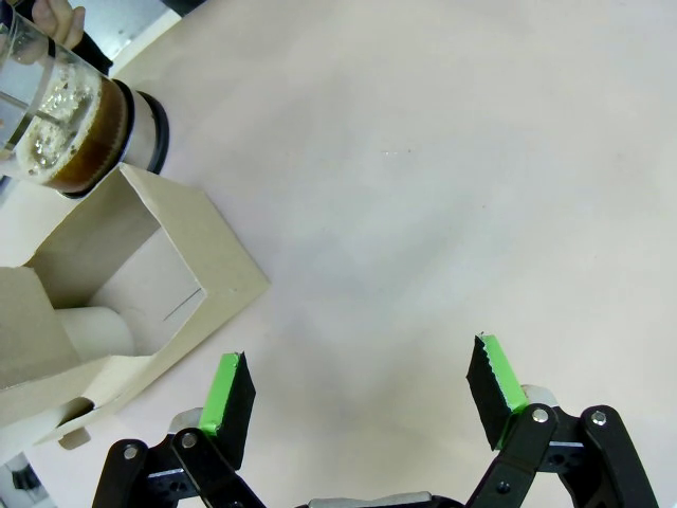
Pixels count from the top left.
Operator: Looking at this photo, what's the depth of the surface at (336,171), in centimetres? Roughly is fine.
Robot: 25 centimetres.
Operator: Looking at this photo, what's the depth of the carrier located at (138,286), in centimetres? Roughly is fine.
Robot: 26 centimetres.
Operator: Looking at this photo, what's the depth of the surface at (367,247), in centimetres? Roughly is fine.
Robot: 24 centimetres.
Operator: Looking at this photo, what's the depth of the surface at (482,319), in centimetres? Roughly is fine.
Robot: 23 centimetres.
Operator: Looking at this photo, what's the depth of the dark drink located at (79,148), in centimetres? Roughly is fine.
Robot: 19 centimetres.
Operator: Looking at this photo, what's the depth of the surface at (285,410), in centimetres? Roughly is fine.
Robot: 24 centimetres.
